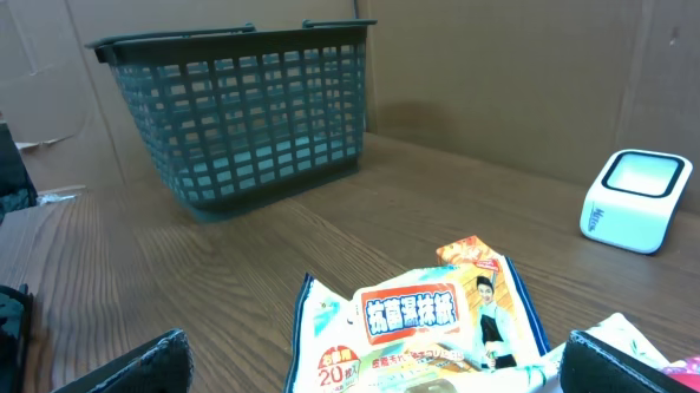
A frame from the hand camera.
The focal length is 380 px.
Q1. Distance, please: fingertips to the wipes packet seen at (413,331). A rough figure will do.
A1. About 22 cm straight-line.

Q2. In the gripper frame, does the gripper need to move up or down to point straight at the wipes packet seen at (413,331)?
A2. It's down.

